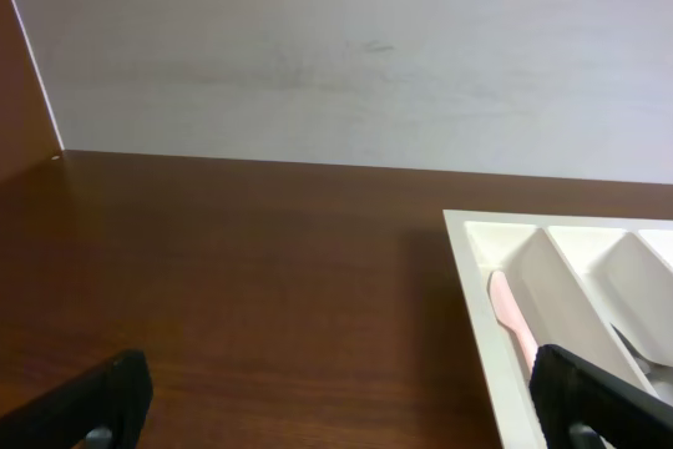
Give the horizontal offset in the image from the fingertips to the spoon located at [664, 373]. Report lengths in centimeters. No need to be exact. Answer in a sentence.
The lateral shift required before the jaws line up with the spoon located at [664, 373] is 24 cm right.
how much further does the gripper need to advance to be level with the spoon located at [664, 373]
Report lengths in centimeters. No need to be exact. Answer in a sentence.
The axial distance from the jaws to the spoon located at [664, 373] is 15 cm.
